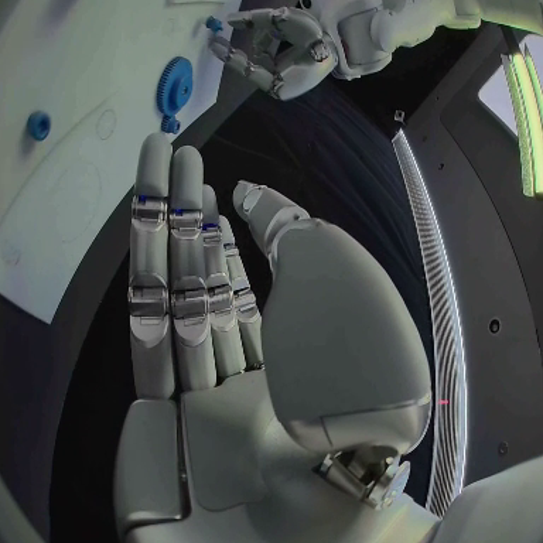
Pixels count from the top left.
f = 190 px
Between the gear at pixel [174, 85] and pixel [376, 195], the distance is 159 cm.
Looking through the camera, the gear at pixel [174, 85] is about 16 cm away.
Given pixel [419, 154] and pixel [338, 185], the farther one from the lens is pixel [419, 154].
